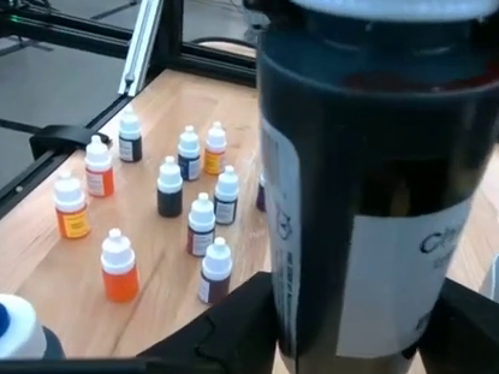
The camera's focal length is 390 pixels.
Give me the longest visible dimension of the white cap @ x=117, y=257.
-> 26 millimeters
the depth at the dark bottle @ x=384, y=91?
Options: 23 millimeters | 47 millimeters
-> 47 millimeters
